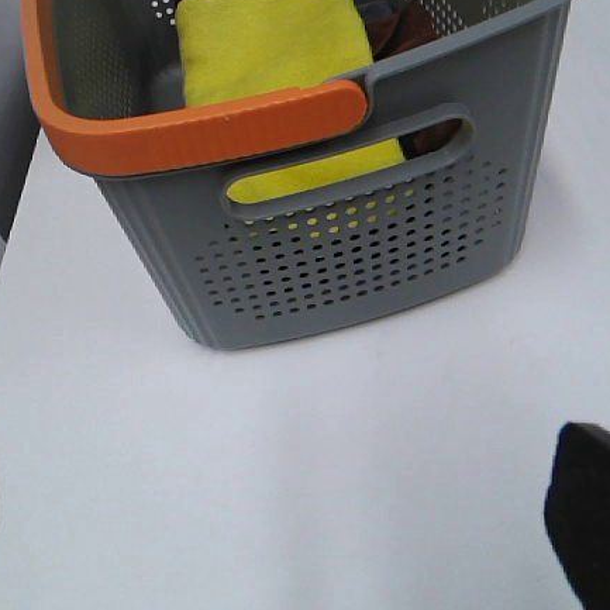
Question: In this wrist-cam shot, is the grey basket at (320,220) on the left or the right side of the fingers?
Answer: Right

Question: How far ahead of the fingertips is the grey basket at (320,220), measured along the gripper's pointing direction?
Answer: Approx. 23.8 centimeters

